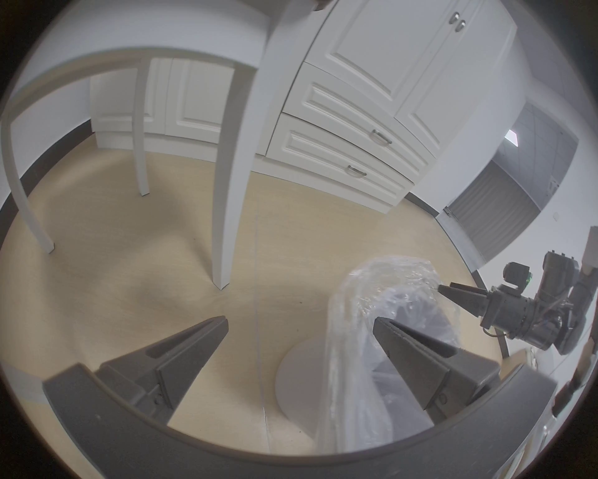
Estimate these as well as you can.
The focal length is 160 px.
Depth of the spot at 216,271 minus depth of the spot at 416,340 (cm)? No need to be exact.
20 centimeters.
In terms of distance to the camera, which is greater: the spot at 356,96 or the spot at 435,156?
The spot at 435,156.
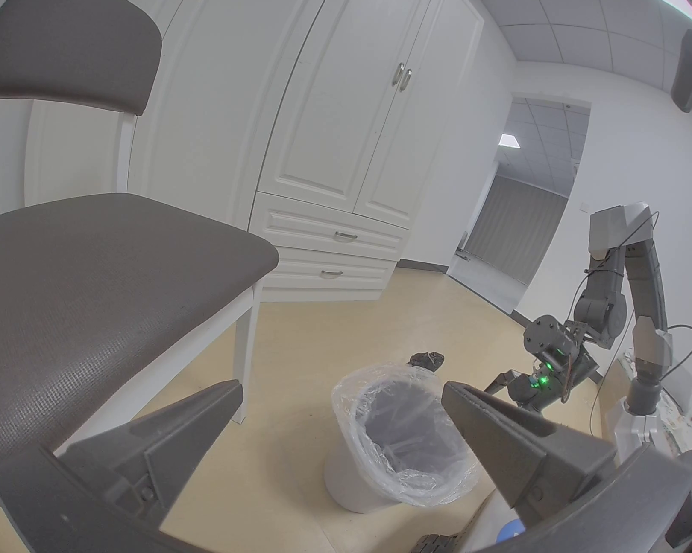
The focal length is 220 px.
Depth of the spot at 278,432 minus depth of the spot at 153,356 (cm)? No need to be exact.
34 centimeters.
In terms of distance to the camera, which is greater: the spot at 163,363 or the spot at 396,387?
The spot at 396,387.
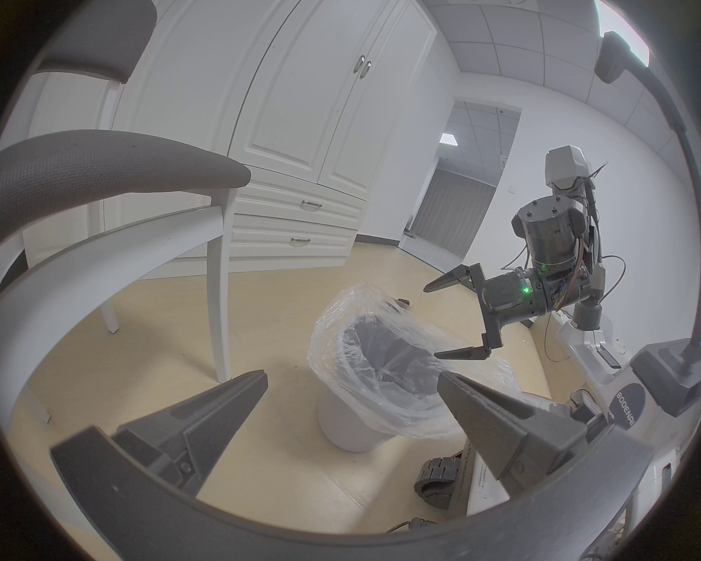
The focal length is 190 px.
Depth of the spot at 340,177 minus depth of the spot at 306,403 (cm)? No need to be exact.
46 centimeters.
In terms of distance to the camera, which is greater: the spot at 242,245 or the spot at 335,243?
The spot at 335,243.
